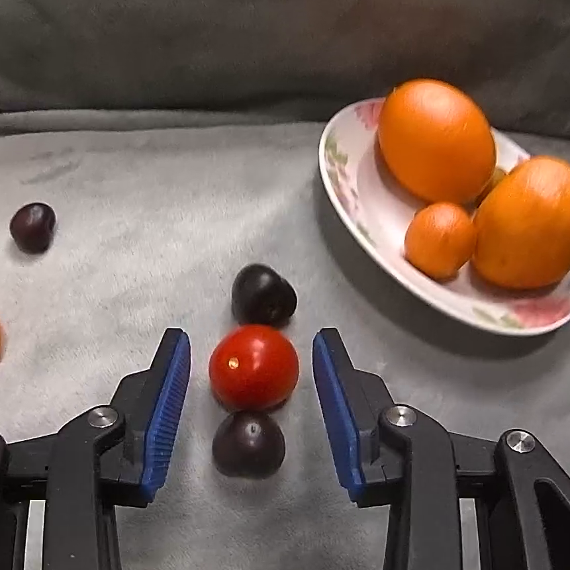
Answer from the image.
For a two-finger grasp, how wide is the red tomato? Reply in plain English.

The red tomato measures 1.2 in across.

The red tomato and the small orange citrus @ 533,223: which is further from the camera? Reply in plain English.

As for the red tomato and the small orange citrus @ 533,223, the farther away is the small orange citrus.

